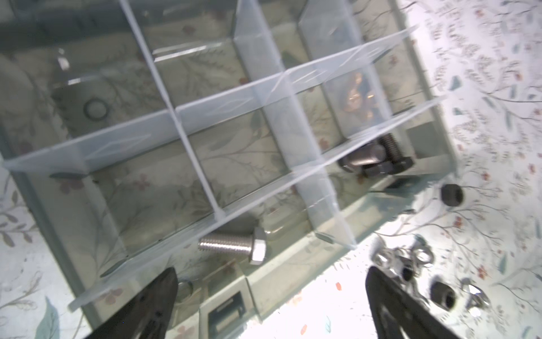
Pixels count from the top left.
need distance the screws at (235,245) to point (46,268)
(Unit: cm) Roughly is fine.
12 cm

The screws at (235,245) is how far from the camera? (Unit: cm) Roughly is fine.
14 cm

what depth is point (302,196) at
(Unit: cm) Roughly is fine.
18 cm

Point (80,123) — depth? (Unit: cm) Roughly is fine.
13 cm

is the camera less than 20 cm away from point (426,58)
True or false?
False

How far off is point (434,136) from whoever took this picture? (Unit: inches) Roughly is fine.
8 in

